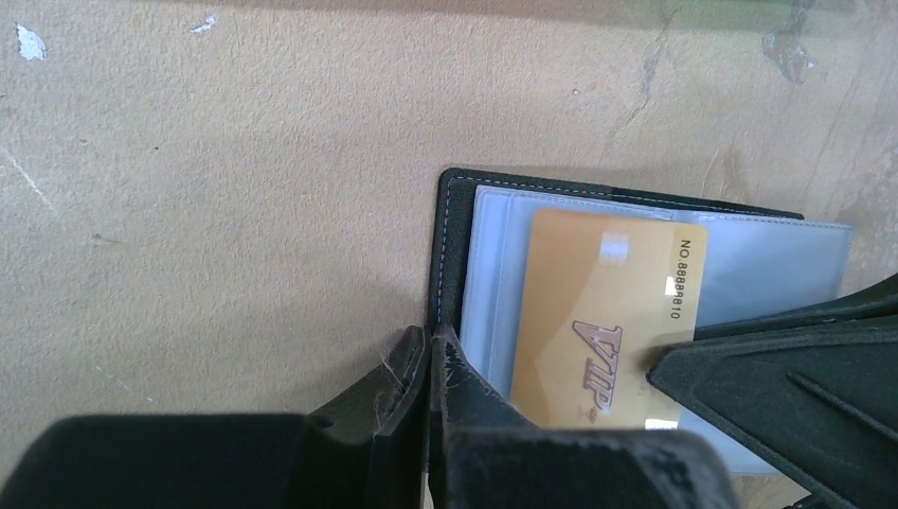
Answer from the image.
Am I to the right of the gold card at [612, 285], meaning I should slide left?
No.
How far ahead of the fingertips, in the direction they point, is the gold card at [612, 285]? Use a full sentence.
The forward distance from the fingertips along the approach axis to the gold card at [612, 285] is 0.012 m.
